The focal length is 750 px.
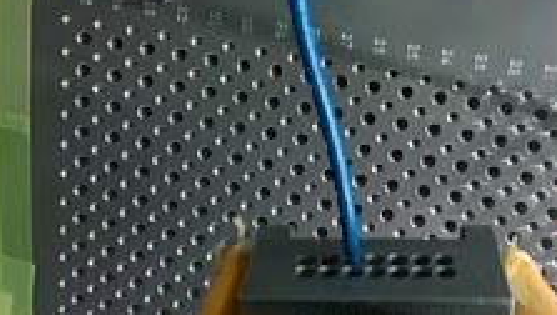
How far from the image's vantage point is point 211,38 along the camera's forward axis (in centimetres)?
46.0

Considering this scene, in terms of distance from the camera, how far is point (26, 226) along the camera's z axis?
52.9cm

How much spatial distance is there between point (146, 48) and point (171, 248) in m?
0.132

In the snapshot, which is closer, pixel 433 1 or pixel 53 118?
pixel 433 1

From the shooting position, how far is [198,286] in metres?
0.512

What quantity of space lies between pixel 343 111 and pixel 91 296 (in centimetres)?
22.1

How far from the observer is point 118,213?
510 millimetres

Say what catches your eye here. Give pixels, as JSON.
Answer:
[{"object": "blue cable", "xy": [315, 56]}, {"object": "dark grey connector", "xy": [378, 283]}]

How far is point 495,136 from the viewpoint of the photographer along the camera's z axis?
44.1 cm

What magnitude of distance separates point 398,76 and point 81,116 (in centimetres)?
20.3

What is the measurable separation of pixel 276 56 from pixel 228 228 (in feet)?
0.391

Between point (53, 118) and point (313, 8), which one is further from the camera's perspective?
point (53, 118)

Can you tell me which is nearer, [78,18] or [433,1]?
[433,1]

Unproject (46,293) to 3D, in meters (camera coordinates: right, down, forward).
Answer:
(-0.159, 0.094, 0.541)

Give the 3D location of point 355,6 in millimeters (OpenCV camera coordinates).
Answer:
(45, -88, 435)

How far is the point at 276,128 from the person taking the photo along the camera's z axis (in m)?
0.468

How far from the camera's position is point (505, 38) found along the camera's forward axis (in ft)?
1.378

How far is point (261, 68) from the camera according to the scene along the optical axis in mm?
458
